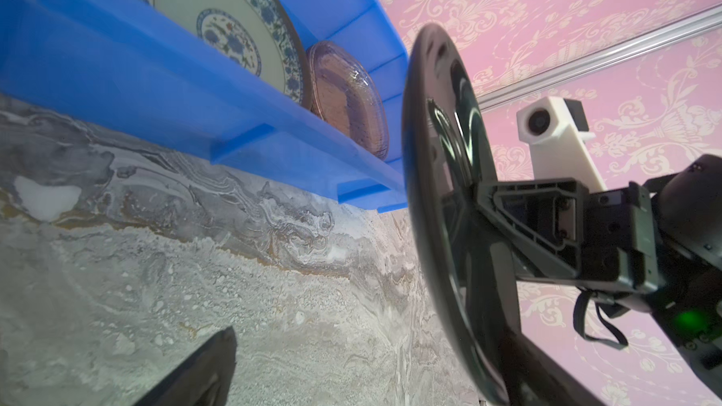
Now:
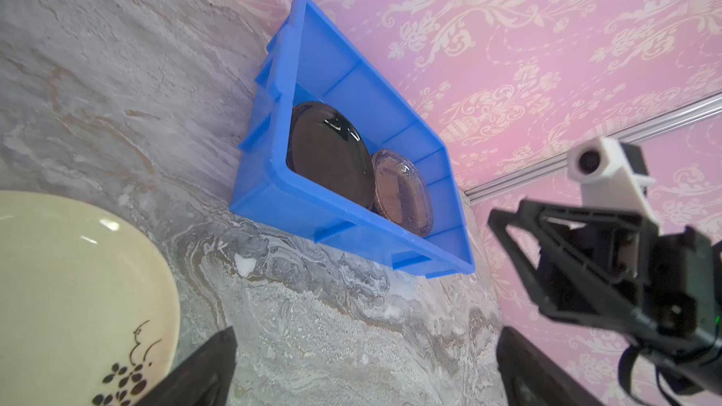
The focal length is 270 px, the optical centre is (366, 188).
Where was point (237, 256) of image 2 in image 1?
[24, 183]
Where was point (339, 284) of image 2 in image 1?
[260, 225]
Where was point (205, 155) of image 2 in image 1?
out of view
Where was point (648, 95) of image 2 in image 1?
[618, 16]
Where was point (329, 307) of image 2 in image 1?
[242, 258]
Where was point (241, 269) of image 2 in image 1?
[37, 206]
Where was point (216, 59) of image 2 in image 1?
out of view
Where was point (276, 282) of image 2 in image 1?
[135, 227]
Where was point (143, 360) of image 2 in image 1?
out of view
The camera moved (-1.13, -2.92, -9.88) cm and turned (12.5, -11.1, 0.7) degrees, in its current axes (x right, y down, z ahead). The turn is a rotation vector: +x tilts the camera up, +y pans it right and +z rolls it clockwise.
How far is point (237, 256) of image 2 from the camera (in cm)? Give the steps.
In image 1: (24, 183)
Lens distortion: small
Without the rotation = (24, 183) rotated by (-12.5, 11.1, -0.7) degrees = (130, 241)
Disparity in x = 130 - 237 = -107 px
Pixels from centre = 130 - 366 = -236 px
Depth = (focal length · move right - pixels from centre · move ahead) / disparity = (270 · (-1.13) - (-236) · (-9.88)) / (-107) = (-305.1 - 2331.68) / (-107) = -2636.78 / (-107) = 24.6 cm
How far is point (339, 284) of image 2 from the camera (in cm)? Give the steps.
In image 1: (260, 225)
Lens distortion: small
Without the rotation = (260, 225) rotated by (-12.5, 11.1, -0.7) degrees = (314, 285)
Disparity in x = 314 - 339 = -25 px
Pixels from centre = 314 - 366 = -52 px
Depth = (focal length · move right - pixels from centre · move ahead) / disparity = (270 · (-1.13) - (-52) · (-9.88)) / (-25) = (-305.1 - 513.76) / (-25) = -818.86 / (-25) = 32.8 cm
